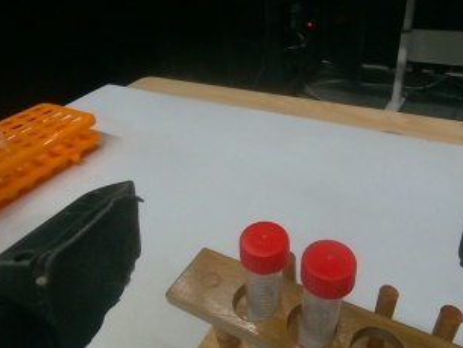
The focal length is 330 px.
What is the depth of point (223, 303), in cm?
16.3
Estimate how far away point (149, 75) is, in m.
1.602
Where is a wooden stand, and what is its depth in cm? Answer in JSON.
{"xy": [205, 292], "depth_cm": 16.9}
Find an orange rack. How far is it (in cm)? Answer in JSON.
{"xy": [52, 137], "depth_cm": 40.5}
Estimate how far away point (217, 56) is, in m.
1.616
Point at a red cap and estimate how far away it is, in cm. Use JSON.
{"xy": [328, 263], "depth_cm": 12.2}
